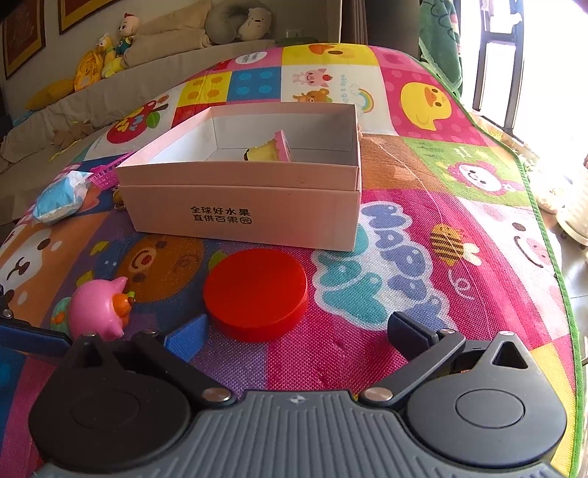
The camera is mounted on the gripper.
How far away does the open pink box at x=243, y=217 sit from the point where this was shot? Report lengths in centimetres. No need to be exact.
19
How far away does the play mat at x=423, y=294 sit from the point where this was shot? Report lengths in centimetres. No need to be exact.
17
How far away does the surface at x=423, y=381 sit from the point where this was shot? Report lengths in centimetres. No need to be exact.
6
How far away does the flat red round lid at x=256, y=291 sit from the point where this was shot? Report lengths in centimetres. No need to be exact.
16
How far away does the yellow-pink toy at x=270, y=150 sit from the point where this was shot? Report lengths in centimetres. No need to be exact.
25
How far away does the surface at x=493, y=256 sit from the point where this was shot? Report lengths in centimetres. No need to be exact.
19
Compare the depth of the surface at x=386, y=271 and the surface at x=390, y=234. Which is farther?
surface at x=390, y=234
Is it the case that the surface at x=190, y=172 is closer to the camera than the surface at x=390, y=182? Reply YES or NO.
YES
